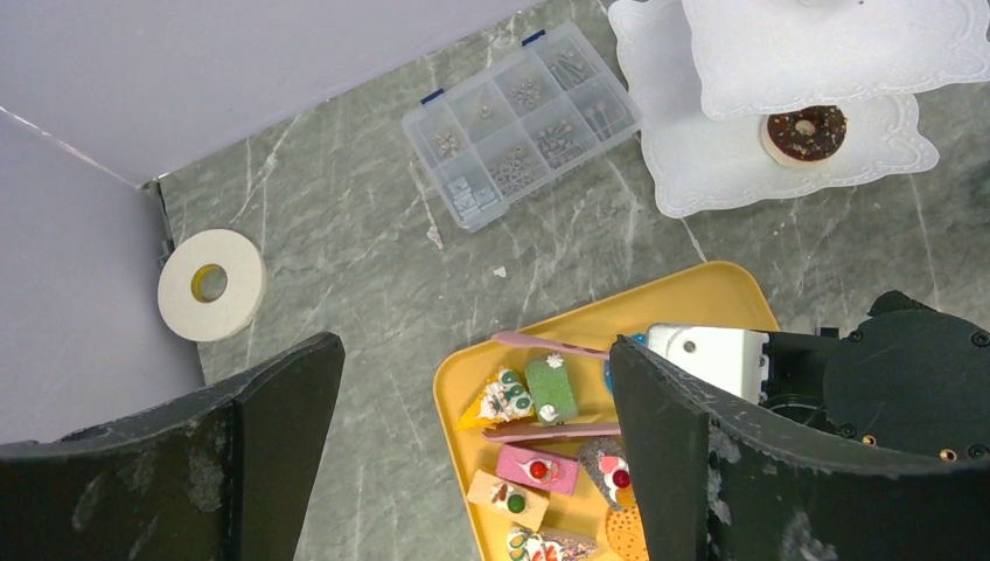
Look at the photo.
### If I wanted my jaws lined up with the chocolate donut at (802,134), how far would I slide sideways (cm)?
28.2 cm to the right, roughly.

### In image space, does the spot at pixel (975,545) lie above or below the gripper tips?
The spot at pixel (975,545) appears below the gripper tips in the photo.

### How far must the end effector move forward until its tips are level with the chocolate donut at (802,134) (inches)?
12.3 in more.

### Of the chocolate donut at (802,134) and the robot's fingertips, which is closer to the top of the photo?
The chocolate donut at (802,134) is nearer the top of the photo than the robot's fingertips.

